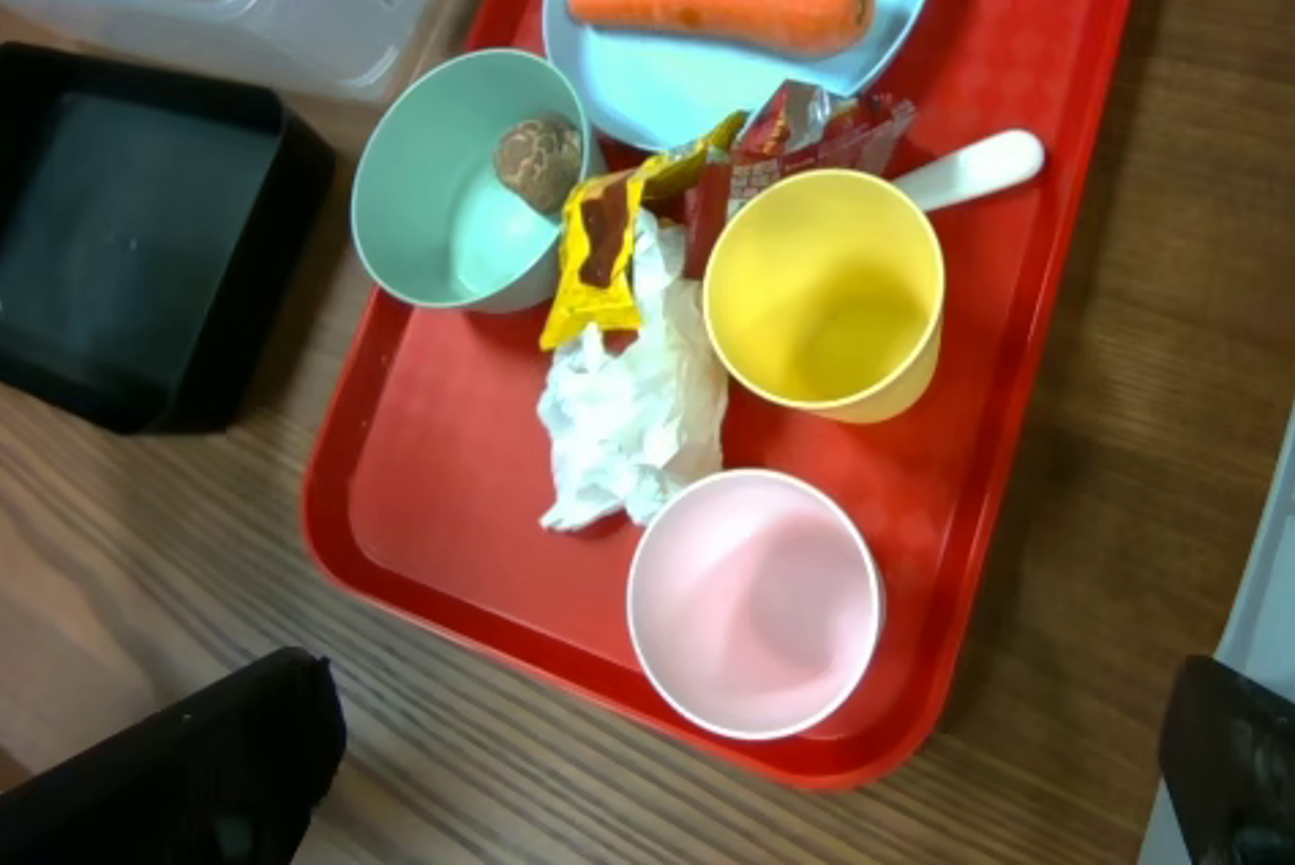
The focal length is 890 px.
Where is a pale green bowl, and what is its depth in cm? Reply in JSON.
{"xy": [456, 246], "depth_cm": 42.6}
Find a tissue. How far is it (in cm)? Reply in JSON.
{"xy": [631, 405], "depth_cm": 31.7}
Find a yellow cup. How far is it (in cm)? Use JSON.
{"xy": [824, 266], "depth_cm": 31.8}
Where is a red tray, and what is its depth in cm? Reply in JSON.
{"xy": [426, 497], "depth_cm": 40.0}
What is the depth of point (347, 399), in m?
0.41
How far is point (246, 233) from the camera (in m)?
0.42
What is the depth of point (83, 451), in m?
0.48
